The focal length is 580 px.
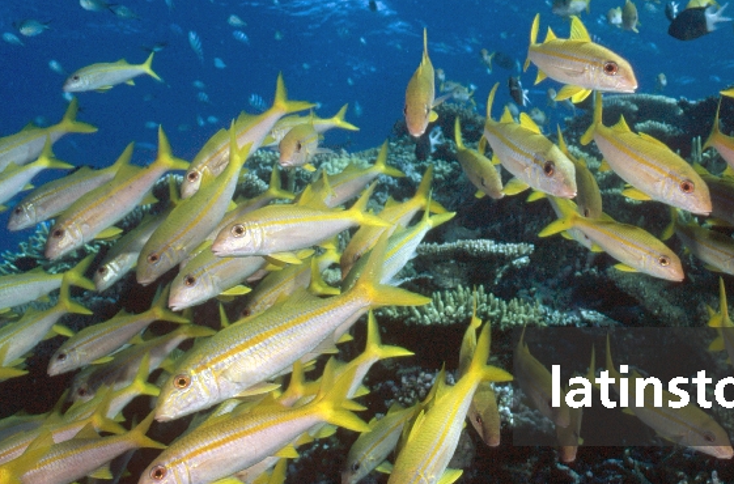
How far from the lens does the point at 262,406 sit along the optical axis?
2.77 meters

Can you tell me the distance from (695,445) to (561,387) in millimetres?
855

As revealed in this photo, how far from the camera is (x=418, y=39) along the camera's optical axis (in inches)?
2010

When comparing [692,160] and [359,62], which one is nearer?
[692,160]

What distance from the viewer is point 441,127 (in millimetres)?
10502

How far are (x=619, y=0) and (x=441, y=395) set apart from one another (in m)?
50.0

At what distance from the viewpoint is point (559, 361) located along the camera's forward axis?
475 cm

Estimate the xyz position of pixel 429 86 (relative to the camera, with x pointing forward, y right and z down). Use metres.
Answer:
(4.31, 0.48, -1.16)

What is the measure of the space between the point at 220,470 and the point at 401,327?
238 centimetres

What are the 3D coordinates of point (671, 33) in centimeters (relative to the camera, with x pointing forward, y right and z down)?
(754, 426, -293)

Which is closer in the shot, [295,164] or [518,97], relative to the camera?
[295,164]

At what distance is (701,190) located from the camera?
302 centimetres

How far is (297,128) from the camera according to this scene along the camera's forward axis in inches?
197

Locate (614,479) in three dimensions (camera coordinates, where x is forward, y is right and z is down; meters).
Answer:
(3.88, 1.77, 1.70)

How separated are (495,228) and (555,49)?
3.73 metres

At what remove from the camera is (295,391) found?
295 centimetres

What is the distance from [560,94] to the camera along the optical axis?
401 centimetres

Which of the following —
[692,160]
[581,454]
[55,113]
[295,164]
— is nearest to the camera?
[581,454]

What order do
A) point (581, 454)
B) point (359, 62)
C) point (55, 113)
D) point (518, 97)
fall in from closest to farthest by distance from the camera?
point (581, 454)
point (518, 97)
point (359, 62)
point (55, 113)

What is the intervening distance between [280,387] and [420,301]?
52.5 inches

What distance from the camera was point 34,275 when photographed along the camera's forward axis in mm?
5282

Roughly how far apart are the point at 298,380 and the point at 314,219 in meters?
0.96

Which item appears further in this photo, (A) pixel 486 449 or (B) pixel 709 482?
(A) pixel 486 449
